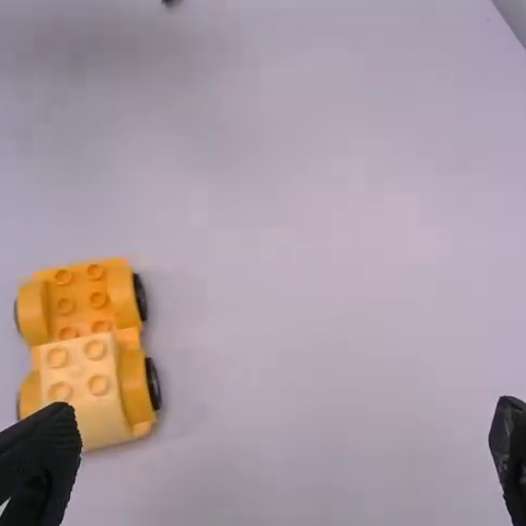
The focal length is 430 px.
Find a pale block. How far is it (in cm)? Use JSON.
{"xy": [84, 384], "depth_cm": 18.7}
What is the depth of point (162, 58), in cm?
32.8
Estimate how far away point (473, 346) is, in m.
0.26
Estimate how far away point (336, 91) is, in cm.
33.8
